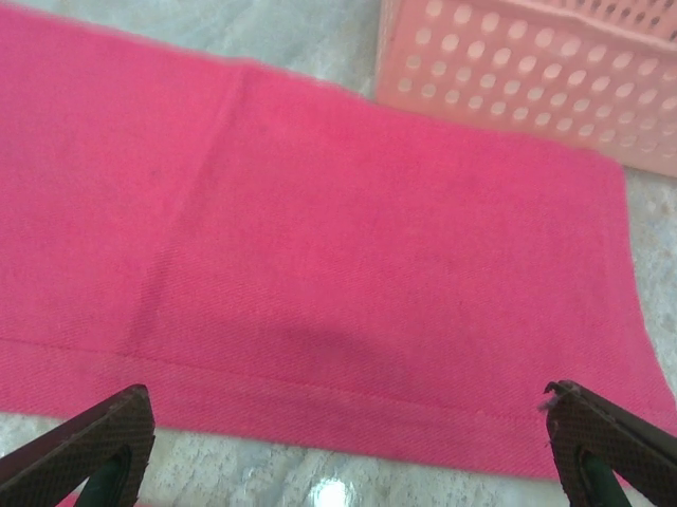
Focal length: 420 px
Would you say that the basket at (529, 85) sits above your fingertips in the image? Yes.
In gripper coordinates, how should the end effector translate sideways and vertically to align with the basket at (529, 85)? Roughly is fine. Right: 10 cm, then up: 6 cm.
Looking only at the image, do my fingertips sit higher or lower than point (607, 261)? Lower.
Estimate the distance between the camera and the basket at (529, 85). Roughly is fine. 23 cm.
